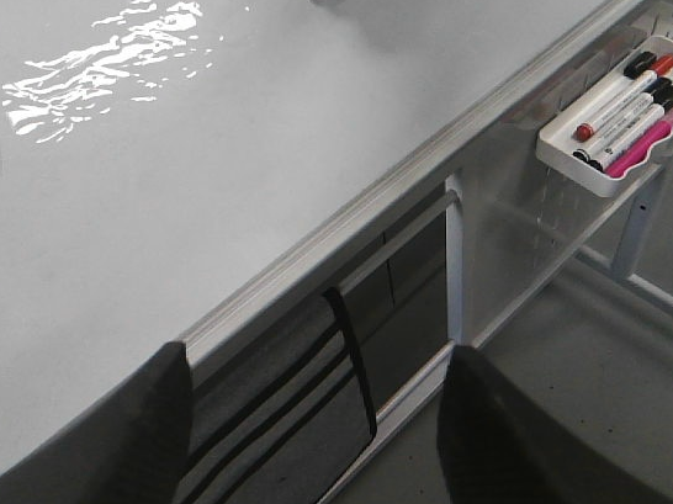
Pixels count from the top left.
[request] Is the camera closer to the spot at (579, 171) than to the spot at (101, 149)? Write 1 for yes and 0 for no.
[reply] 0
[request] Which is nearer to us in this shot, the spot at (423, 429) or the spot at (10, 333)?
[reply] The spot at (10, 333)
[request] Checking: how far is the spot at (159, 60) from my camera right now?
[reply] 11.8 in
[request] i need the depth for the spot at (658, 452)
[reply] 41.8 in
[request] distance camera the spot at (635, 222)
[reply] 41.1 in
